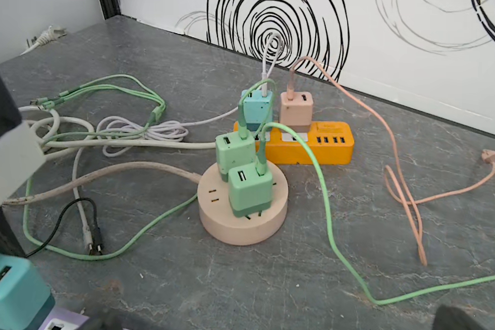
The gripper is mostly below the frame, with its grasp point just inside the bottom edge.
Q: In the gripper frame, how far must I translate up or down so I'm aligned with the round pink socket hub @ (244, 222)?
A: 137 mm down
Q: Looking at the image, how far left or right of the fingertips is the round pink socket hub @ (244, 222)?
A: 29 mm left
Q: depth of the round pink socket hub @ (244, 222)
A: About 334 mm
